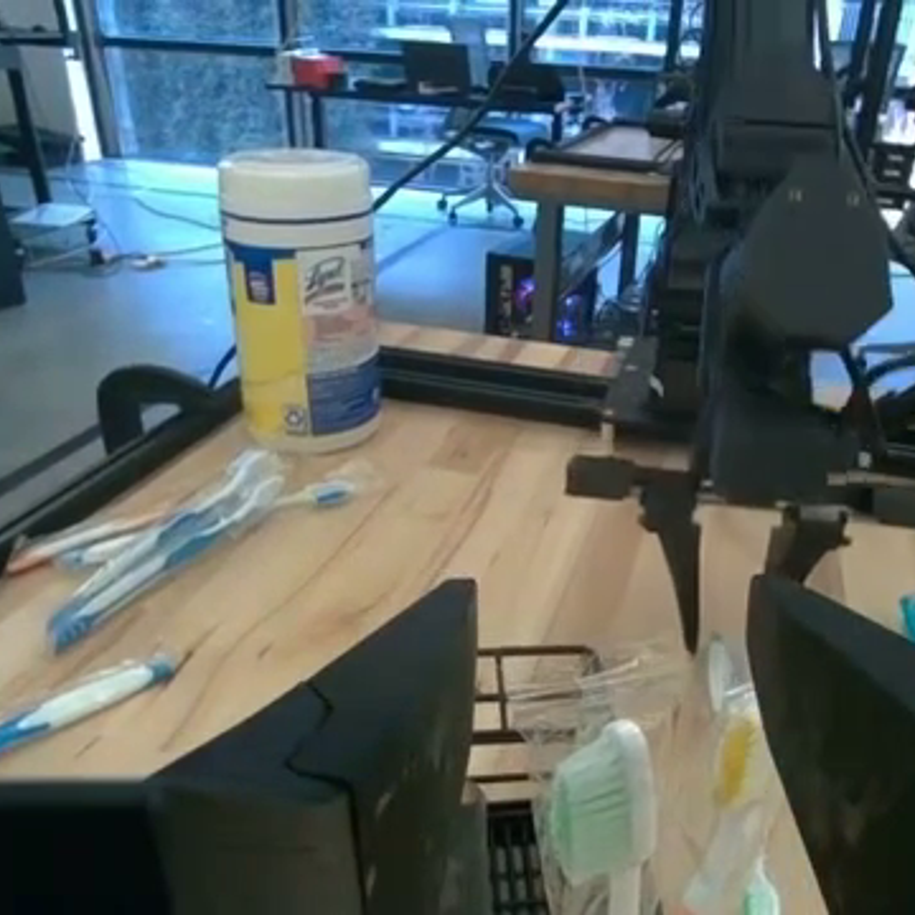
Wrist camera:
Input: How far ahead of the fingertips is the toothbrush at (92,697), measured along the gripper's pointing direction? Reply in plain English.
Output: 23.5 cm from the fingertips.
Input: For the toothbrush at (92,697), what's the left/right correction for the gripper? Reply in plain English.
Output: Maybe 23.0 cm left.
